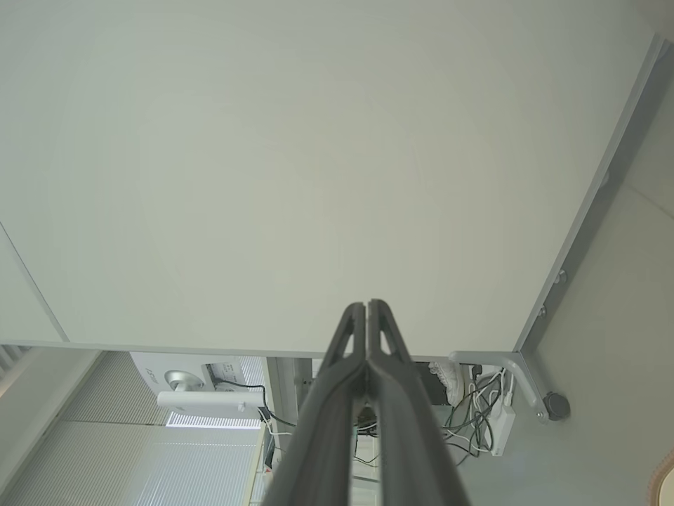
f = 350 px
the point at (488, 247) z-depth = 72.4 centimetres
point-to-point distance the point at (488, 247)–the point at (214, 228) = 57.5 centimetres
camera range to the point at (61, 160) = 66.4 centimetres
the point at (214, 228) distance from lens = 72.8 centimetres
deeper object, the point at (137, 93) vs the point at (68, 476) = the point at (68, 476)
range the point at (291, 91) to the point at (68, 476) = 320.3 centimetres
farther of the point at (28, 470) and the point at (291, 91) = the point at (28, 470)
